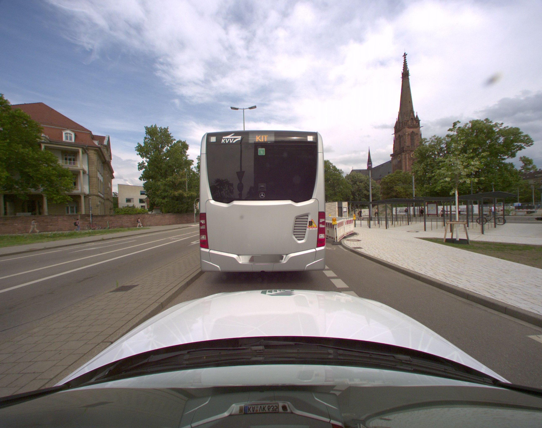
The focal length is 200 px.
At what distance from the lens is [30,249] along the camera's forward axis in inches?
486

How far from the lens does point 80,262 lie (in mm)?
7857

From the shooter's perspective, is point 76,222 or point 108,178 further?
point 108,178

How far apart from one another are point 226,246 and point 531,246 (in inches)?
528

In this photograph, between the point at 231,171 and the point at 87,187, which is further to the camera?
the point at 87,187

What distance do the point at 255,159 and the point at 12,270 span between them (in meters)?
9.87

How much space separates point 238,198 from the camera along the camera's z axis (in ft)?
13.0

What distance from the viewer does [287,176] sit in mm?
3973

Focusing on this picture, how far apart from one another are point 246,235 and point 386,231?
14.7m

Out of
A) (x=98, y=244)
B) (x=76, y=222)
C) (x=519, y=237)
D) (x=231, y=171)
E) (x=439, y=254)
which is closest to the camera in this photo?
(x=231, y=171)

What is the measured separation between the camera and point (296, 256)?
3.90 m

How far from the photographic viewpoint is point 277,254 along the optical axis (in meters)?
3.95

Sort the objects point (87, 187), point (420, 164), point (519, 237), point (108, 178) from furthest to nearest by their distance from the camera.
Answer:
1. point (108, 178)
2. point (420, 164)
3. point (87, 187)
4. point (519, 237)

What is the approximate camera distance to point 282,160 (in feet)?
13.0

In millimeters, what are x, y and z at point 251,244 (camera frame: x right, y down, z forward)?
(-451, 606, 3885)

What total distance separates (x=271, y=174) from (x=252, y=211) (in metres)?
0.80

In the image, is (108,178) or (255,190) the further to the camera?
(108,178)

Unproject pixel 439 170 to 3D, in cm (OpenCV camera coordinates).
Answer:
(814, -208, 1002)

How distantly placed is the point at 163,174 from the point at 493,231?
169ft

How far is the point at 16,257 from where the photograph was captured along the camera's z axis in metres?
10.3

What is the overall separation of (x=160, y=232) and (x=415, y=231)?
83.5 feet

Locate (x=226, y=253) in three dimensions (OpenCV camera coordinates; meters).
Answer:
(-0.93, 0.77, 3.91)

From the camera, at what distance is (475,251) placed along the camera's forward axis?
7560 millimetres
